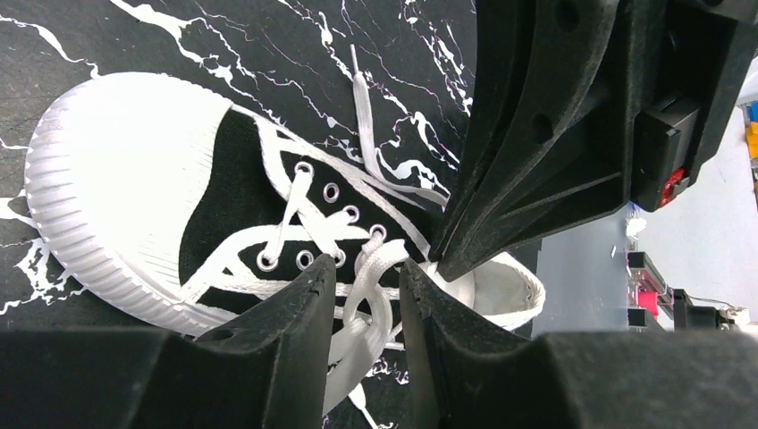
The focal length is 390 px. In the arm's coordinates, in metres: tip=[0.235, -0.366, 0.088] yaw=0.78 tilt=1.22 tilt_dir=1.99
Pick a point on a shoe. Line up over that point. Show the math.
Shoe: pixel (172, 182)
Spot straight below the gripper: (365, 264)
Offset right in the image: about -0.064 m
Offset up in the image: about 0.025 m
Image right, in the arm's axes = (cos(yaw), sin(yaw)) = (cos(0.78), sin(0.78)) = (0.711, 0.703)
Image up, in the arm's axes = (-sin(yaw), cos(yaw)) = (-0.703, 0.711)
Move = offset right * image right + offset up * image up = -0.064 * (0.711, 0.703) + 0.025 * (-0.703, 0.711) = (-0.063, -0.027) m
Goal = tip + move = (0.235, -0.366) + (-0.063, -0.027) = (0.172, -0.393) m
Distance to move = sqrt((-0.063)^2 + (-0.027)^2) = 0.069 m
Lined up to begin with (within 0.02 m)? 0.069 >= 0.02, so no
